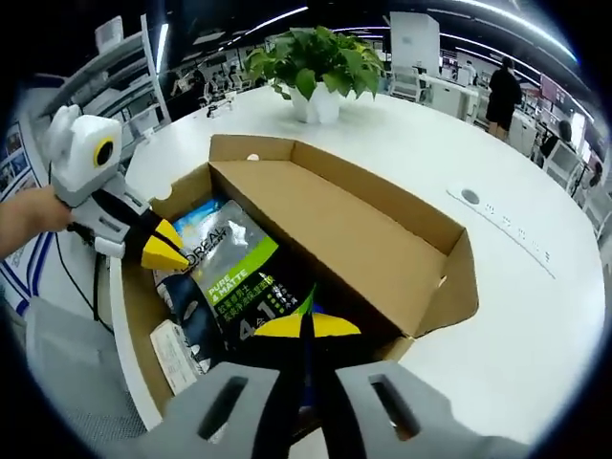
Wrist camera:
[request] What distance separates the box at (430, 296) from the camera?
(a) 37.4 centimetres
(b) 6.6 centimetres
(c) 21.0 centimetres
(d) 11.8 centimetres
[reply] (d) 11.8 centimetres
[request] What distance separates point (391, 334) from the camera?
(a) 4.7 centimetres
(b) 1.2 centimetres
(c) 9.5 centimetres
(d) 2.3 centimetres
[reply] (c) 9.5 centimetres
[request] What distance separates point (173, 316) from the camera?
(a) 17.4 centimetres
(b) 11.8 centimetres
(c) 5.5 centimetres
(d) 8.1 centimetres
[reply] (a) 17.4 centimetres
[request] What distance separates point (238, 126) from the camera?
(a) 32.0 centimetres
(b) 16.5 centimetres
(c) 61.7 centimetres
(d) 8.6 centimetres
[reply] (c) 61.7 centimetres
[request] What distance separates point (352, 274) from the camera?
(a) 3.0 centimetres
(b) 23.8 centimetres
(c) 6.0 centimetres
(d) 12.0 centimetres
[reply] (d) 12.0 centimetres
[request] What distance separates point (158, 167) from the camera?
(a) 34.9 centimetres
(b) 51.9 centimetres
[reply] (b) 51.9 centimetres
